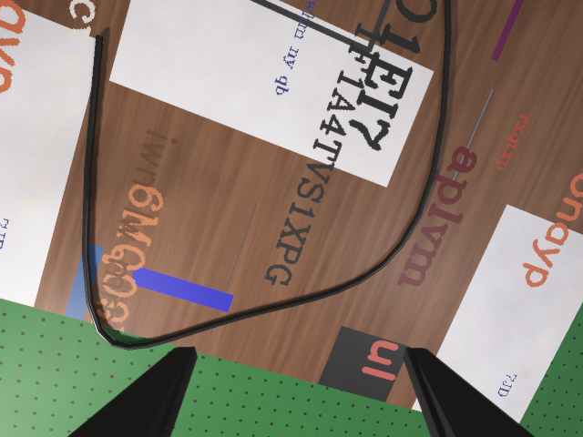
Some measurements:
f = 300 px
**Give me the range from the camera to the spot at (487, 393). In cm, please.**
22.0

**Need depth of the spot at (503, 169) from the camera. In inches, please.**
7.5

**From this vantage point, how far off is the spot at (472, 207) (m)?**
0.194

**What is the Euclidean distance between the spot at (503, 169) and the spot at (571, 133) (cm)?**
5.0

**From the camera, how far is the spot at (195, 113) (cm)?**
16.9

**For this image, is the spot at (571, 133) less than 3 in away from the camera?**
no

